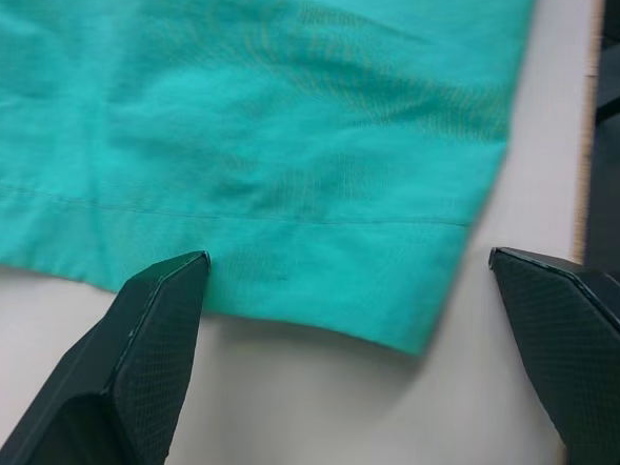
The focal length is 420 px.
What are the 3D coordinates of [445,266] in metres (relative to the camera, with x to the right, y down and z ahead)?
(0.031, 0.008, 0.096)

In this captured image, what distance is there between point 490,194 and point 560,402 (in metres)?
0.050

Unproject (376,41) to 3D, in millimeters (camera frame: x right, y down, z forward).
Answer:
(16, -47, 100)

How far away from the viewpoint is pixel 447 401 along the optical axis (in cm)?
9.5

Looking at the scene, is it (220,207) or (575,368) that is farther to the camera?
(220,207)

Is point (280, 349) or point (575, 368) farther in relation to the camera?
point (280, 349)

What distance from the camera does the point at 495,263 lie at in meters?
0.098

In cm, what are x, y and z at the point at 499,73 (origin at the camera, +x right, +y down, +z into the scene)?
(4.8, -4.1, 10.5)

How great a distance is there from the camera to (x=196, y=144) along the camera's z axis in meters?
0.107

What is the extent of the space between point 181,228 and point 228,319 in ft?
0.087

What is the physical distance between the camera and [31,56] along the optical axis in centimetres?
12.2

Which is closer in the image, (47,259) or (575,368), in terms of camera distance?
(575,368)

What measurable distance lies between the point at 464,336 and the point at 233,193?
66 mm

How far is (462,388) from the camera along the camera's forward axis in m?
0.095

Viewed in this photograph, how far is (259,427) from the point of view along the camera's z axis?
10.2 centimetres

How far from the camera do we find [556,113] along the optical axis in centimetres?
10.6

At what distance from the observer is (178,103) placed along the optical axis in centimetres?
10.9

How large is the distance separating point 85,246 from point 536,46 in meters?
0.135

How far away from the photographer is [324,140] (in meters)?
0.102

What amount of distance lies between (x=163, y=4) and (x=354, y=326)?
0.099 m

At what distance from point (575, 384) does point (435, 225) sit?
4.1 cm
